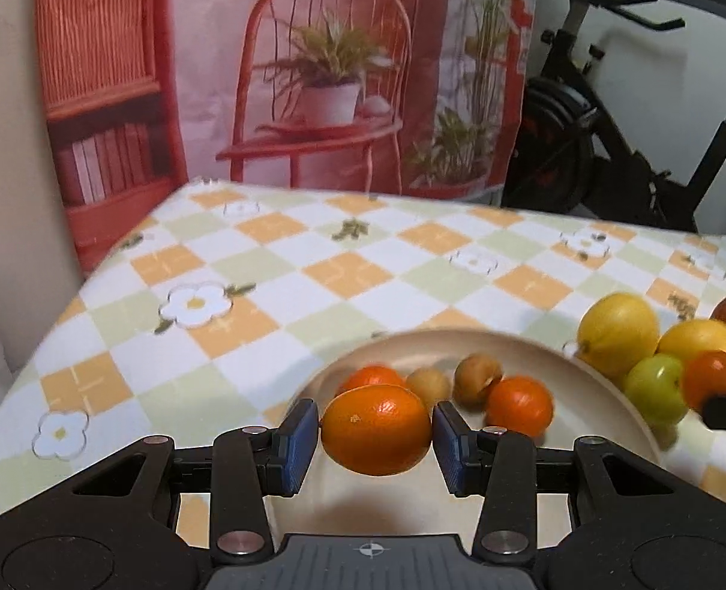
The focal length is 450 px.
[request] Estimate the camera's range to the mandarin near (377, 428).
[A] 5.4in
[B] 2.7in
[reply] [A]
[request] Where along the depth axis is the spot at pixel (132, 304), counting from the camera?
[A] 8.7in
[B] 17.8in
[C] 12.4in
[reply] [C]
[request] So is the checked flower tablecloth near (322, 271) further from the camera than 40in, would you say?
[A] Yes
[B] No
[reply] [B]
